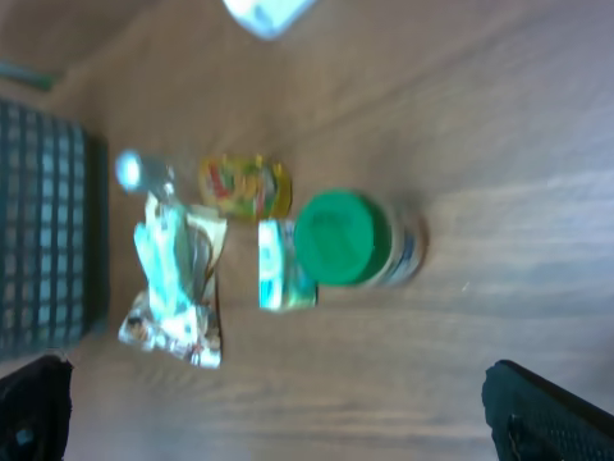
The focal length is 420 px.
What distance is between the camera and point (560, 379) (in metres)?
0.27

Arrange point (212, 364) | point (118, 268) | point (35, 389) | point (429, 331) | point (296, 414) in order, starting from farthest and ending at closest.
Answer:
point (118, 268) → point (212, 364) → point (296, 414) → point (429, 331) → point (35, 389)

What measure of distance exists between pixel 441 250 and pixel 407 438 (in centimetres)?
14.8

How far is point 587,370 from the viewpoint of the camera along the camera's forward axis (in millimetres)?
256

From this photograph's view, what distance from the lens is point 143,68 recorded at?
0.61 m

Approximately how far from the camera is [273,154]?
0.43m

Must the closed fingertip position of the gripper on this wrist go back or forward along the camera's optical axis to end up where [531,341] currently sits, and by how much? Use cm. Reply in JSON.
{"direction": "forward", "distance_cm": 18.1}

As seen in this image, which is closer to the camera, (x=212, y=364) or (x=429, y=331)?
(x=429, y=331)

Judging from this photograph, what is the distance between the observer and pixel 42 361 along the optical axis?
85mm

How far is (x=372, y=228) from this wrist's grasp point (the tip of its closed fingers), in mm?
176

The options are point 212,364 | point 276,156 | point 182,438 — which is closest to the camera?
point 276,156

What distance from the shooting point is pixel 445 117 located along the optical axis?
12.58 inches

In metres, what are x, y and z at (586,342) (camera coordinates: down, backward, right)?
(0.068, -0.257, 0.169)

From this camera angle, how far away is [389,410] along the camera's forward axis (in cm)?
33.4

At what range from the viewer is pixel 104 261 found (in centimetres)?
63.7

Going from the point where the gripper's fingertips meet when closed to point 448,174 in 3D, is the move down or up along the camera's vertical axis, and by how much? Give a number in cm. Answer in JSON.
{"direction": "up", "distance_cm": 7.6}

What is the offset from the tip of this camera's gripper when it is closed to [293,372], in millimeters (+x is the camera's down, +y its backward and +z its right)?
(101, -303, -9)

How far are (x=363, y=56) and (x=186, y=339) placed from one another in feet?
1.14

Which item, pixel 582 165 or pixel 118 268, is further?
pixel 118 268

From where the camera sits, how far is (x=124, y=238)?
2.022ft

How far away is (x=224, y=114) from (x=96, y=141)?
308 millimetres

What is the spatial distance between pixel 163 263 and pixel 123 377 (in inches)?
10.20

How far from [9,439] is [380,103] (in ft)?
1.11

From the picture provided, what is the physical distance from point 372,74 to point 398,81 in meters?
0.03

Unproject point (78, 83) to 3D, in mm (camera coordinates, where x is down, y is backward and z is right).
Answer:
(-280, -766, -436)

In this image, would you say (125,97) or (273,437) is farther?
(125,97)

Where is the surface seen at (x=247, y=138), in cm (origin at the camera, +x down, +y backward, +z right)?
(-10.1, -45.7, -6.6)
